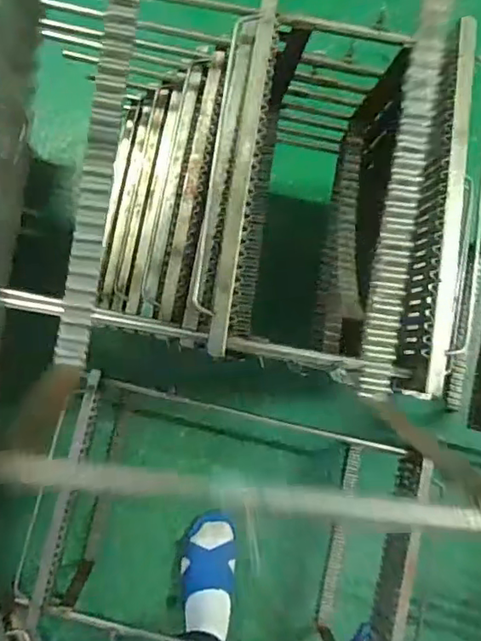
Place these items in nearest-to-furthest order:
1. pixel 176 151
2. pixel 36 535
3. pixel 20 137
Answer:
1. pixel 20 137
2. pixel 176 151
3. pixel 36 535

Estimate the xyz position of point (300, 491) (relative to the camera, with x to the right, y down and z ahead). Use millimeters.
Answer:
(117, 341, 1182)

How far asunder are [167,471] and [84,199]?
0.838 meters

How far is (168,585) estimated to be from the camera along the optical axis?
1.161m

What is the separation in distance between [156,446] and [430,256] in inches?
28.74

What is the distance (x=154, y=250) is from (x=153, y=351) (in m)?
0.342

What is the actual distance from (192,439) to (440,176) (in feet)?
2.477

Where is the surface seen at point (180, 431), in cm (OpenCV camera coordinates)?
(-12.5, 22.3, 115.6)

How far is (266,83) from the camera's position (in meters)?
0.582

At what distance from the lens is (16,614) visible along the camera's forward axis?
972mm

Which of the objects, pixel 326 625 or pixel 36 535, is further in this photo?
pixel 326 625

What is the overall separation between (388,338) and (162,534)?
851mm

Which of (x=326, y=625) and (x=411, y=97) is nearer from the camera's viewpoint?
(x=411, y=97)

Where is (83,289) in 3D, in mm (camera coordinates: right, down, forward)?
(-128, -25, 442)

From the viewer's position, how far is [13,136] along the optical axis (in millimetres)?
271

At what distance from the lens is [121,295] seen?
0.811 m

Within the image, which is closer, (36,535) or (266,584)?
(36,535)

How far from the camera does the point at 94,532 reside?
1.156 m

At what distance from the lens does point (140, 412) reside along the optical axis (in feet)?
3.697

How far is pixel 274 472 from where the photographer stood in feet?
3.887

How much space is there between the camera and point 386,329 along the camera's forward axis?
0.489 meters

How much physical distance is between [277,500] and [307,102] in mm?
783

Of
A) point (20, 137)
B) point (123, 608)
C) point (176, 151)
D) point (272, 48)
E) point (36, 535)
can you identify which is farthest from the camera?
point (123, 608)
